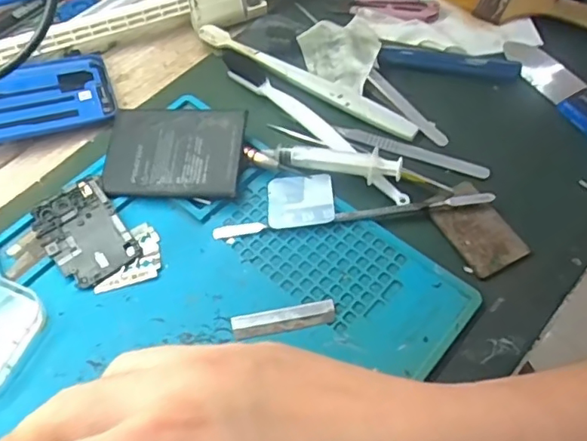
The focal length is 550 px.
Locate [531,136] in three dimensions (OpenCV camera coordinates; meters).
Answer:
(0.182, -0.064, 0.423)

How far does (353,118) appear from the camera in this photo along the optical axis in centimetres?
38.8

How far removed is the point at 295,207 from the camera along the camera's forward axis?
35.0 centimetres

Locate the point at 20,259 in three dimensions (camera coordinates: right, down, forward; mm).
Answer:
(-167, 24, 339)

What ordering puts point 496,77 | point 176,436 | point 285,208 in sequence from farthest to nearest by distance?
point 496,77
point 285,208
point 176,436

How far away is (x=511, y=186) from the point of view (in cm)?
45.8

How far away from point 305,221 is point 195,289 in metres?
0.078

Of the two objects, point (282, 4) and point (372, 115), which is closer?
point (372, 115)

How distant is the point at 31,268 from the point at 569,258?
321 mm

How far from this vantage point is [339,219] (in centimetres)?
34.1

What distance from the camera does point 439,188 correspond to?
34.9 centimetres

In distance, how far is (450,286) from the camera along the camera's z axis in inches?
12.47

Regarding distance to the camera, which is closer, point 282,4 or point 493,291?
point 493,291

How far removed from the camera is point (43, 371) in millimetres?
301

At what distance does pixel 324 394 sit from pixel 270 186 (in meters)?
0.232

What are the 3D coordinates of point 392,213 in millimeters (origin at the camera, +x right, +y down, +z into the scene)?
(61, -4, 341)

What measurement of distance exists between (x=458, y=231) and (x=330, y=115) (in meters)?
0.122

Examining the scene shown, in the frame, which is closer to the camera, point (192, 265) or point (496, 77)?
point (192, 265)

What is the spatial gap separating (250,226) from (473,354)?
0.485 ft

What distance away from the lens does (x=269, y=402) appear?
0.137 metres

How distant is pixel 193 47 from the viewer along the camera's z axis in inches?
17.48

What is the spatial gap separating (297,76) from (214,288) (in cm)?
17.3

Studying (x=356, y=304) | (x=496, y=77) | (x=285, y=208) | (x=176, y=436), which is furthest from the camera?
(x=496, y=77)
